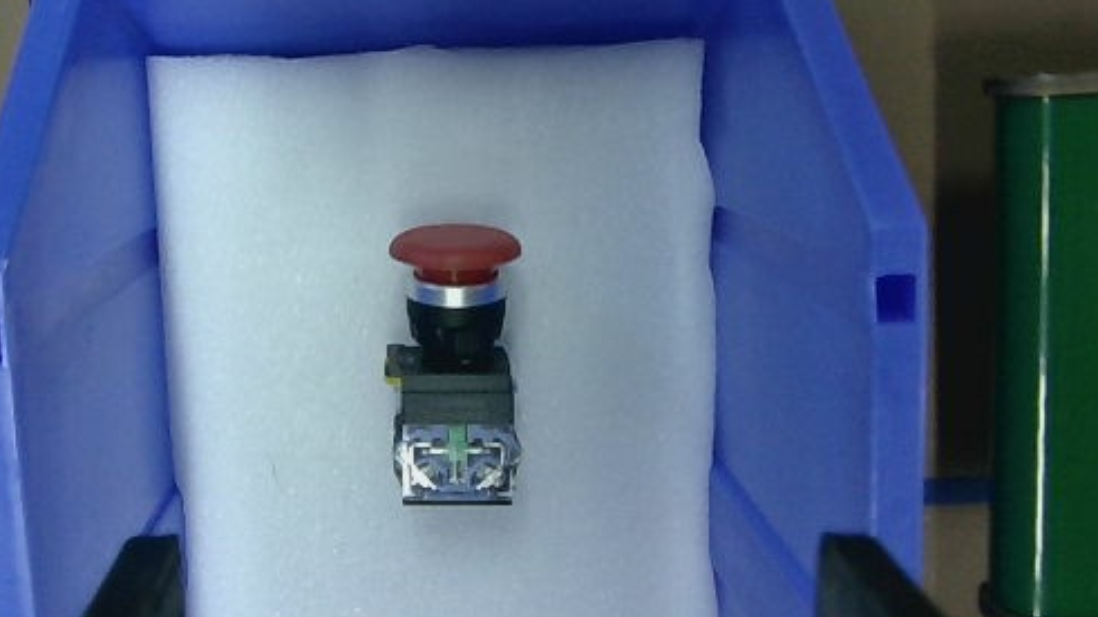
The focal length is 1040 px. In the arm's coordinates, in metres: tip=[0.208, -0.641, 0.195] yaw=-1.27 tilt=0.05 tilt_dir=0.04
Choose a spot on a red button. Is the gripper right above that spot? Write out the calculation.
Red button: pixel (450, 255)
Going straight down, the gripper lands at: (470, 352)
Error right in the image ≈ -0.006 m
Error up in the image ≈ 0.029 m
Image right, in the arm's axes = (cos(yaw), sin(yaw)) = (cos(-1.27), sin(-1.27)) = (0.296, -0.955)
Image up, in the arm's axes = (-sin(yaw), cos(yaw)) = (0.955, 0.296)
Move = error right × image right + error up × image up = -0.006 × (0.296, -0.955) + 0.029 × (0.955, 0.296) = (0.026, 0.014) m
Target = tip + move = (0.208, -0.641) + (0.026, 0.014) = (0.234, -0.627) m
Distance to move = √(0.026² + 0.014²) = 0.030 m
Lined up (within 0.02 m)? 0.030 ≥ 0.02, so no
